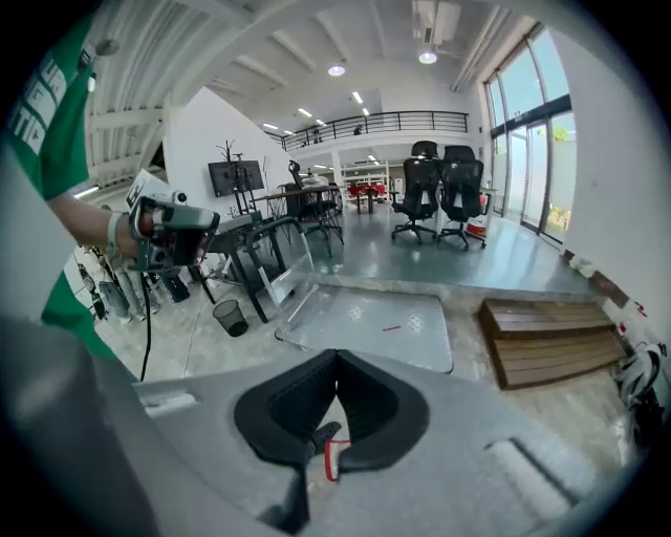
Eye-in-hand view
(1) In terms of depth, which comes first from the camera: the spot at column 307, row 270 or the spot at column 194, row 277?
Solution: spot at column 307, row 270
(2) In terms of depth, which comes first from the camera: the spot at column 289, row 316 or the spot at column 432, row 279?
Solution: spot at column 432, row 279
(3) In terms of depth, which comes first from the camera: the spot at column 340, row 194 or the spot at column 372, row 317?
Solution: spot at column 372, row 317
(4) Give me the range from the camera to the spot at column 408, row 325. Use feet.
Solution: 3.1
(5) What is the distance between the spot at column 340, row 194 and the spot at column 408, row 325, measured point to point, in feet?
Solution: 14.4
